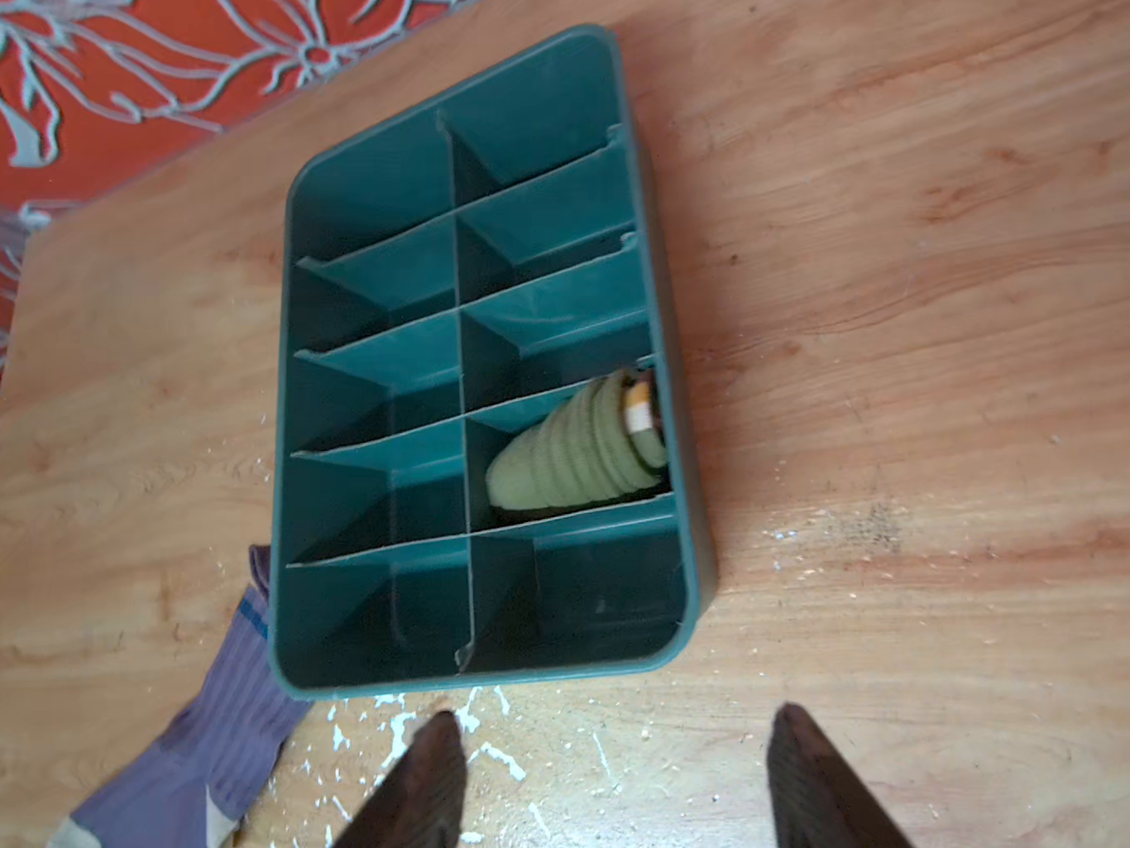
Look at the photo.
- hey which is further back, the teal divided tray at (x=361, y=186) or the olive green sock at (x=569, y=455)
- Of the teal divided tray at (x=361, y=186) and the olive green sock at (x=569, y=455), the camera is farther from the teal divided tray.
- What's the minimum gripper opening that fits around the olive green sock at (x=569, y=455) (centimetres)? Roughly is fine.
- The true width of the olive green sock at (x=569, y=455) is 5 cm.
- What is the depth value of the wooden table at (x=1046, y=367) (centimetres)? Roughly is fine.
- In this image, the depth of the wooden table at (x=1046, y=367) is roughly 26 cm.
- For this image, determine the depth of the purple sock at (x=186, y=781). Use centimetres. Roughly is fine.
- The camera sees the purple sock at (x=186, y=781) at a depth of 39 cm.
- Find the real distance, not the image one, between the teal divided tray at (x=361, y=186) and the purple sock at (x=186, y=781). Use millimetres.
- Taking depth into account, the teal divided tray at (x=361, y=186) and the purple sock at (x=186, y=781) are 410 mm apart.
